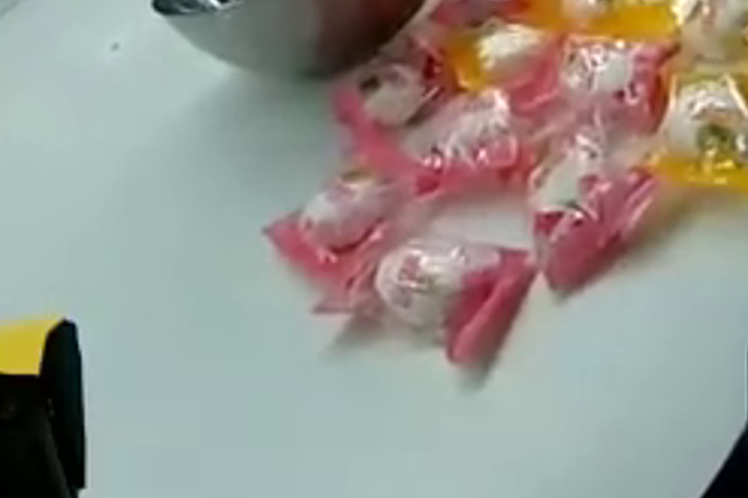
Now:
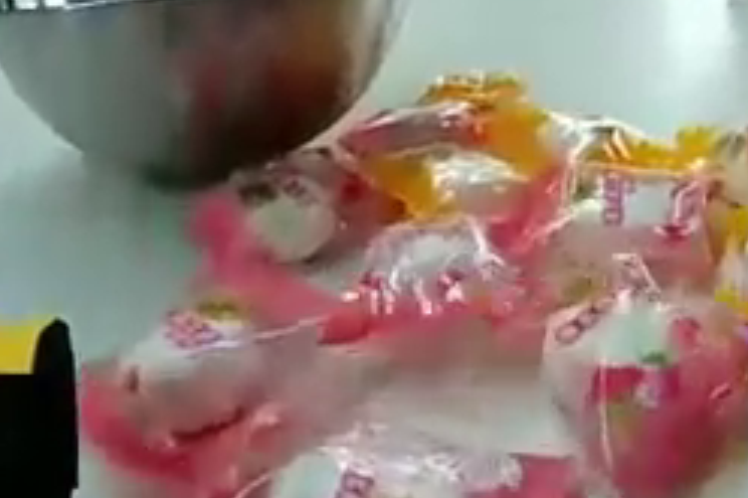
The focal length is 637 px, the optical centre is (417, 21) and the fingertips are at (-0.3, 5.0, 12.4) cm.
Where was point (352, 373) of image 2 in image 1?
[425, 204]
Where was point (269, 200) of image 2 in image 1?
[378, 89]
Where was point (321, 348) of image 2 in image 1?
[411, 195]
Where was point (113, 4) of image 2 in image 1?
out of view
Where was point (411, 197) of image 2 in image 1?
[466, 73]
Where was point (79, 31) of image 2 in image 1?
[232, 20]
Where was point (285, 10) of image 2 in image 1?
out of view
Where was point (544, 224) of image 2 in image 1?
[548, 91]
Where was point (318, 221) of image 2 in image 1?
[411, 96]
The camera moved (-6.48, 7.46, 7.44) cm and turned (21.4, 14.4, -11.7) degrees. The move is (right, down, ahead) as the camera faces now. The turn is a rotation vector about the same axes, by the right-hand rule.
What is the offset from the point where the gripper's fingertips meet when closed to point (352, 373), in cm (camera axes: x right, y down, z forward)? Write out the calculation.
Match in image 1: (425, 204)
Lens distortion: noticeable, but triangulation still works here
With the camera's turn undone = (425, 204) rotated by (-21.4, -14.4, 11.7) degrees = (168, 501)
Parallax in x = 168 − 352 = -184 px
Pixels from centre = 168 − 417 = -249 px
Depth = (focal length × move right − pixels from centre × move ahead) / parallax = (637 × (-6.48) − (-249) × 7.44) / (-184) = (-4127.76 − (-1852.56)) / (-184) = -2275.2 / (-184) = 12.4 cm
Right of the camera ≈ -1.4 cm
Down from the camera ≈ 7.7 cm
From the fingertips = (right, down, depth) − fingertips = (-1.4, 7.7, 12.4) − (-0.3, 5.0, 12.4) = (-1.1, 2.7, 0.0) cm
Is that point where the fingertips would close? no
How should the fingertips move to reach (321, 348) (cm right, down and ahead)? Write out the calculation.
Match in image 1: (411, 195)
Lens distortion: noticeable, but triangulation still works here
With the camera's turn undone = (411, 195) rotated by (-21.4, -14.4, 11.7) degrees = (153, 486)
Parallax in x = 153 − 321 = -168 px
Pixels from centre = 153 − 417 = -264 px
Depth = (focal length × move right − pixels from centre × move ahead) / parallax = (637 × (-6.48) − (-264) × 7.44) / (-168) = (-4127.76 − (-1964.16)) / (-168) = -2163.6 / (-168) = 12.9 cm
Right of the camera ≈ -2.2 cm
Down from the camera ≈ 7.4 cm
From the fingertips = (right, down, depth) − fingertips = (-2.2, 7.4, 12.9) − (-0.3, 5.0, 12.4) = (-1.9, 2.4, 0.5) cm
Is that point where the fingertips would close? no
